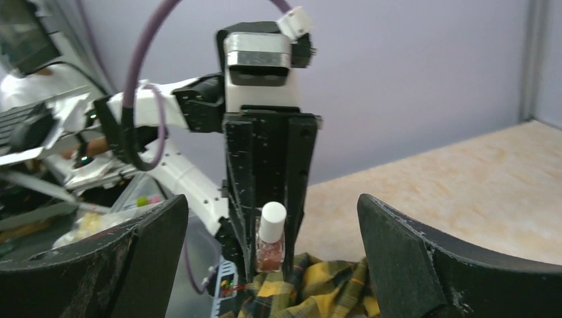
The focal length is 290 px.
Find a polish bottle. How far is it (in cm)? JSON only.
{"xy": [270, 236], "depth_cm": 19.4}
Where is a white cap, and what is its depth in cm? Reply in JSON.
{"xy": [274, 211], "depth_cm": 18.3}
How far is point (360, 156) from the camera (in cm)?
82.1
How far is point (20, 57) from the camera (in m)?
0.546
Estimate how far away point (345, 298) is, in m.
0.381
